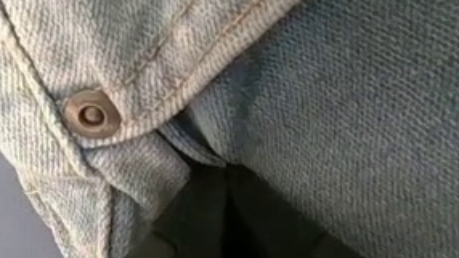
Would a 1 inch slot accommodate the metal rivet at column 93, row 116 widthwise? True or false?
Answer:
true
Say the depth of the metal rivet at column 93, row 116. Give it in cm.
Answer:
9.9 centimetres
